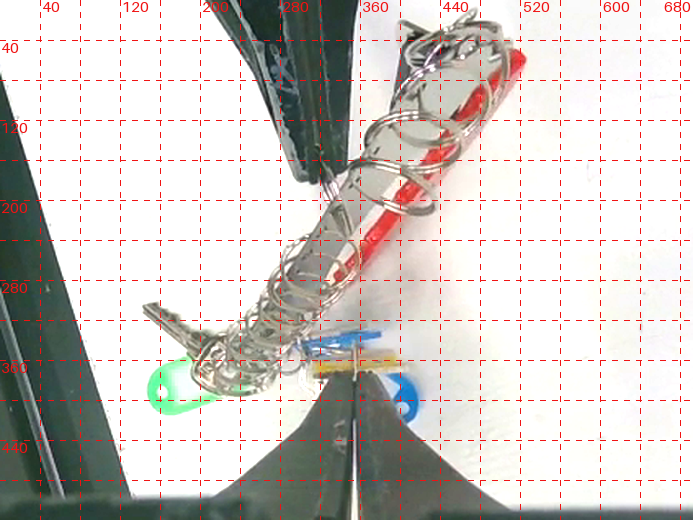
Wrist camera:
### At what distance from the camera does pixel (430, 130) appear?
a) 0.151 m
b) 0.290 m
a

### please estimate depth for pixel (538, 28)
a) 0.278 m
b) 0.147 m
a

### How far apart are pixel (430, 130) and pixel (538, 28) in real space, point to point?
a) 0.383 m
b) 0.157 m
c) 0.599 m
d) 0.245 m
b

